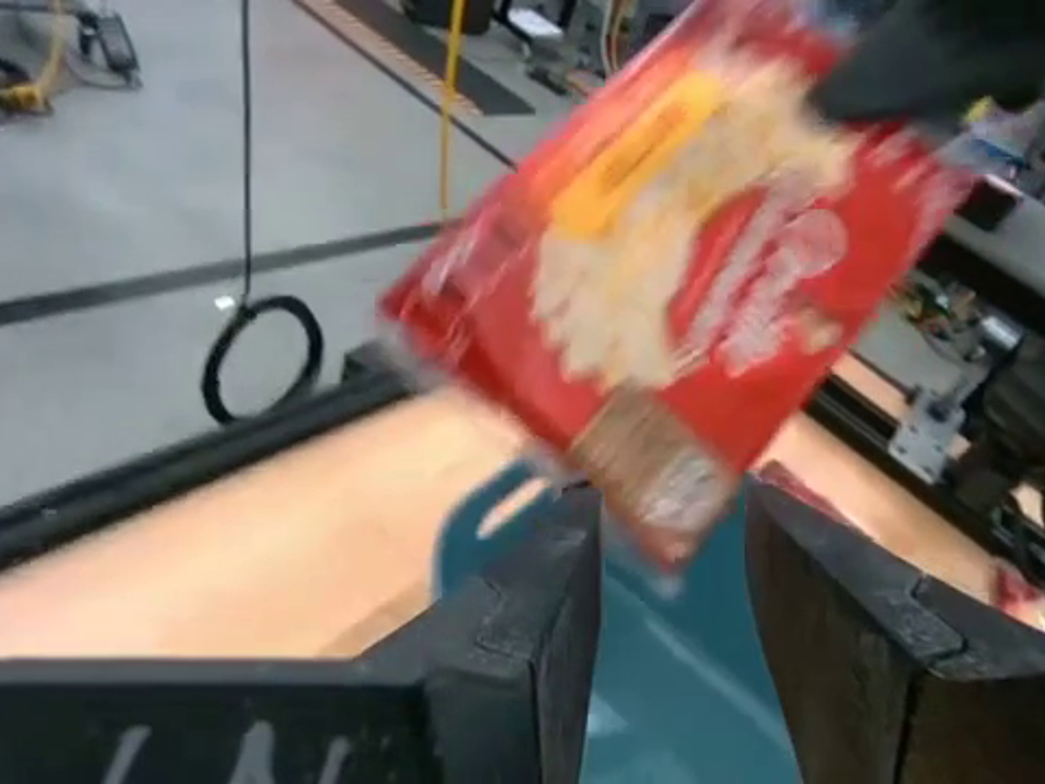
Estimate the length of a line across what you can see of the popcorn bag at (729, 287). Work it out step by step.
True size ≈ 9.5 cm
Edges: (555, 136), (826, 371)
Apparent size = sqrt((826 - 555)^2 + (371 - 136)^2) = 359 px
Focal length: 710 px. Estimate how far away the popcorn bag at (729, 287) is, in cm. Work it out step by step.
Depth = focal length * true size / apparent size = 710 * 9.5 / 359 = 18.8 cm
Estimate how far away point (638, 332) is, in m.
0.179
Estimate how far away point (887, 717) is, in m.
0.063
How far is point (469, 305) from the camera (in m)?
0.172
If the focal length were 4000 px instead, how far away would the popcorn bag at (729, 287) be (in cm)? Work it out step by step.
Depth = focal length * true size / apparent size = 4000 * 9.5 / 359 = 105.8 cm
